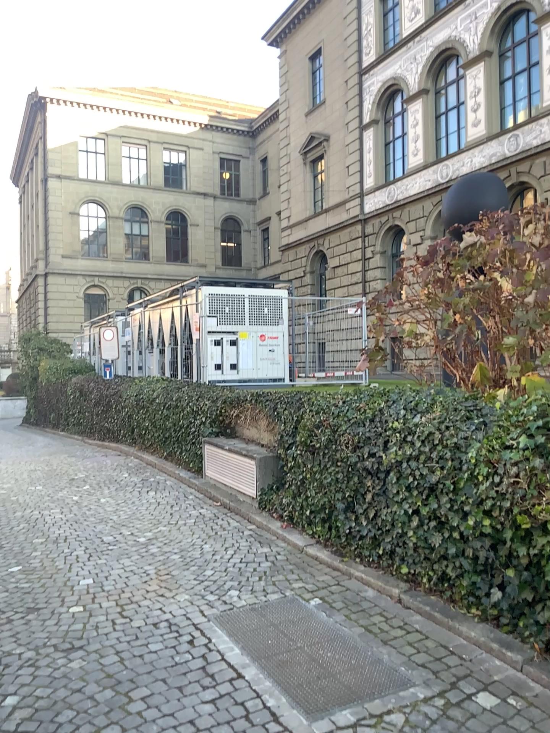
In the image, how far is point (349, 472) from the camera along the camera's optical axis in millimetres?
4934

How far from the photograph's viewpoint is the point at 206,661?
10.9 feet

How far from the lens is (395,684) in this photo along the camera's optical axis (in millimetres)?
3037

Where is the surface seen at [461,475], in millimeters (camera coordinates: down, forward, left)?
(722, 3756, -1158)

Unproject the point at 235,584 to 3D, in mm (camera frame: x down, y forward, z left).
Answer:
(1634, 4398, 282)

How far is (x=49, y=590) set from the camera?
4367mm

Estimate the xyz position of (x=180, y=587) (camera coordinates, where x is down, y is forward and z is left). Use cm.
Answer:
(164, 437, 67)

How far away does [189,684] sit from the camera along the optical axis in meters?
3.11

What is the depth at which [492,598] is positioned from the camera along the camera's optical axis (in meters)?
3.52

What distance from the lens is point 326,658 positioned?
330 cm

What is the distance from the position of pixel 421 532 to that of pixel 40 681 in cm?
244

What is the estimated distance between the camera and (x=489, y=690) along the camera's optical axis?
296 cm

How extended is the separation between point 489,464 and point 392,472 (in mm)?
991

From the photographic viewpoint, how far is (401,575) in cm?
427
